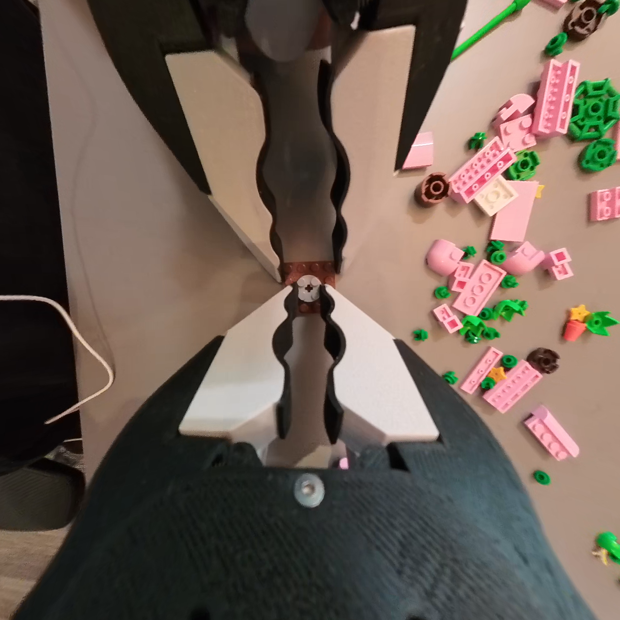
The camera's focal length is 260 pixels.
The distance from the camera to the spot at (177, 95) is 78 mm.
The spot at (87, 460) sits 190 mm from the camera.
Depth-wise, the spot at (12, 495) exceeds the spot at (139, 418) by 196 mm.
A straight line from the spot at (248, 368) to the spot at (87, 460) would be 202 mm long.
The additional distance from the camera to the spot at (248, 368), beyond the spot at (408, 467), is 24 mm.
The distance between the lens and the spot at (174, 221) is 160 mm.
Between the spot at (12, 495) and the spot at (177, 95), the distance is 406 mm.
